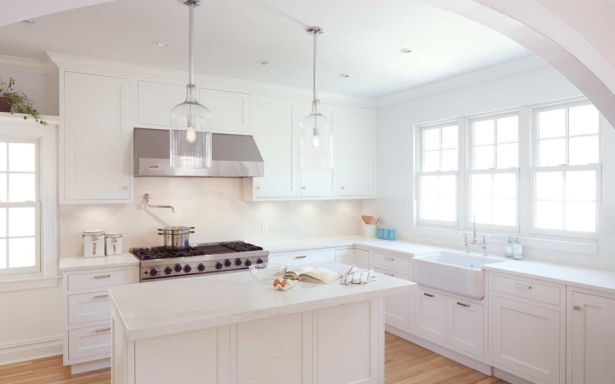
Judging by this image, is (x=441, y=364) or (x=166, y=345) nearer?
(x=166, y=345)

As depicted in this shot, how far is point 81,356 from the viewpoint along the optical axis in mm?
3479

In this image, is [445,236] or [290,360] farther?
[445,236]

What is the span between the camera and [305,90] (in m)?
4.81

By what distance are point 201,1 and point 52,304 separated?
3193 millimetres

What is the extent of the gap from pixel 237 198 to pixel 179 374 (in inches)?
108

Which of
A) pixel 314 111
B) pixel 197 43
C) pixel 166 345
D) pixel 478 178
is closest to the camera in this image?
pixel 166 345

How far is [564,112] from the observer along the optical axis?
3566 millimetres

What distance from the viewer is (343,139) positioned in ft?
17.0

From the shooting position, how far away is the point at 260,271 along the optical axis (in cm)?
261

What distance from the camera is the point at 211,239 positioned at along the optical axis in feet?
15.0

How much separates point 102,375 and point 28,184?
190cm

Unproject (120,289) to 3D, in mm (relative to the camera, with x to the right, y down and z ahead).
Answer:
(-1109, 581, 2438)

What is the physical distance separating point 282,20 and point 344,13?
43 cm

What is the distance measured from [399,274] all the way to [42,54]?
3.95 m

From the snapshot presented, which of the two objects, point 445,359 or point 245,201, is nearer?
point 445,359

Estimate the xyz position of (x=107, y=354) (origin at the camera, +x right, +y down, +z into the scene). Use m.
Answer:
(-1.73, 1.41, 3.57)

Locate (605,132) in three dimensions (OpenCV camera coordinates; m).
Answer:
(2.34, -0.47, 3.23)

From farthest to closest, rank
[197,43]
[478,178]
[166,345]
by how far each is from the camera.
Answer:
[478,178], [197,43], [166,345]

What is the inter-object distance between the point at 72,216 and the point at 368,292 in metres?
3.06

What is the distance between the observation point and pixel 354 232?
5.69 m

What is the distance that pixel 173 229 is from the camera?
4.12 metres

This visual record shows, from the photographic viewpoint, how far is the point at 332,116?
5055 millimetres
